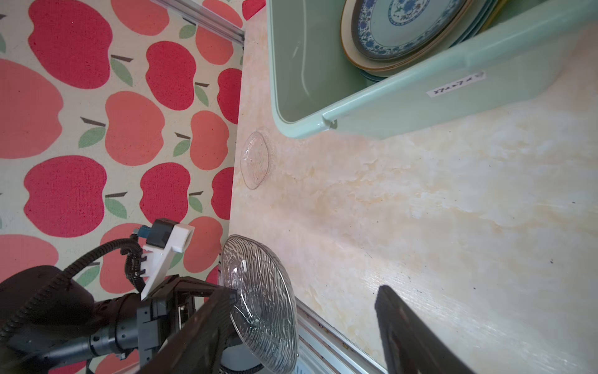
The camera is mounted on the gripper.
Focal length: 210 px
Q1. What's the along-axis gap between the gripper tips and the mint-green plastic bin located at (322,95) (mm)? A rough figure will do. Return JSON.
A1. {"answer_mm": 237}

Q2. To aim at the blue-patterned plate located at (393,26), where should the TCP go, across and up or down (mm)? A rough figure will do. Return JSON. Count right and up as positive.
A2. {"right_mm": 127, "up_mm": 132}

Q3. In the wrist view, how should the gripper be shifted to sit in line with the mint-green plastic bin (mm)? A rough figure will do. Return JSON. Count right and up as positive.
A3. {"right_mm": 31, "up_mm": 54}

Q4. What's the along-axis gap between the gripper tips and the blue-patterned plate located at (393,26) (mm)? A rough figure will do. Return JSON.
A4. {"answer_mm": 276}

